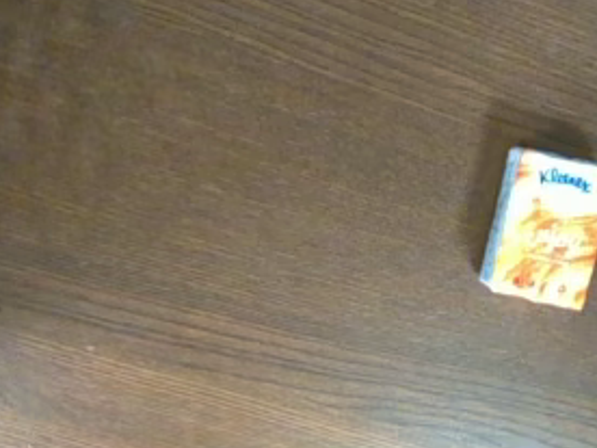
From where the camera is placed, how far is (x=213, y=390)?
38.5cm

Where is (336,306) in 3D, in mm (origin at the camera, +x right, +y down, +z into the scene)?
(21, 45, 383)

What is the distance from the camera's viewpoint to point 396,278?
38.2cm

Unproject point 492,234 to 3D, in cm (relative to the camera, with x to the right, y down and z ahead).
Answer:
(10.5, 0.6, 37.4)

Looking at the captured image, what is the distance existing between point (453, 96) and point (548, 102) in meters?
0.053

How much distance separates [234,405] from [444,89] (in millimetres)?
205

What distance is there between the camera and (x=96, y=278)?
37.8 cm

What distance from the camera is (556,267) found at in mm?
356

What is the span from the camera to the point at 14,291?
0.377 meters

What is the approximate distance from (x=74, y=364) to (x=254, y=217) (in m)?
0.125

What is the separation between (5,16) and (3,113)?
0.161 feet

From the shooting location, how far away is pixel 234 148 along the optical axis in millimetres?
373

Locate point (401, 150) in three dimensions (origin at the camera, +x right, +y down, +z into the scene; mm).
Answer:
(55, -39, 375)

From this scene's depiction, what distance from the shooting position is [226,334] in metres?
0.383

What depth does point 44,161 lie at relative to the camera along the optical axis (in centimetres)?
37.1

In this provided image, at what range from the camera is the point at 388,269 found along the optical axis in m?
0.382

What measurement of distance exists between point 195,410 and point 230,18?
210 millimetres

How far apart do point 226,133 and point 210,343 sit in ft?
0.370
